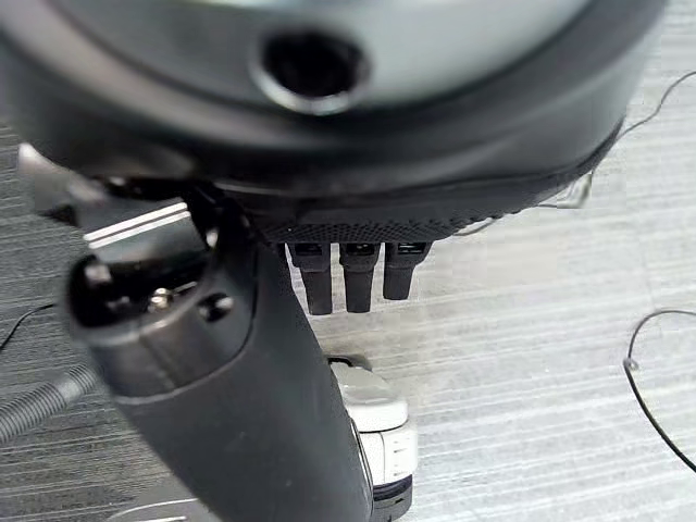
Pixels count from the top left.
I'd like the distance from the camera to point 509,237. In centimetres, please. 62.5 centimetres
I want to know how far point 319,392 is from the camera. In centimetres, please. 8.5 centimetres
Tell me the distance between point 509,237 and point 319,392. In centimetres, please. 63.4 centimetres
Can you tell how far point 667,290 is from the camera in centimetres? 61.4 centimetres
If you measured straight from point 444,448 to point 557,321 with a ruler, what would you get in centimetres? 30.9 centimetres
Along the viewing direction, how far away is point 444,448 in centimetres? 57.0 centimetres
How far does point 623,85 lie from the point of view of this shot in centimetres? 6.0 centimetres
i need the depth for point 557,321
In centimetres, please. 60.3 centimetres
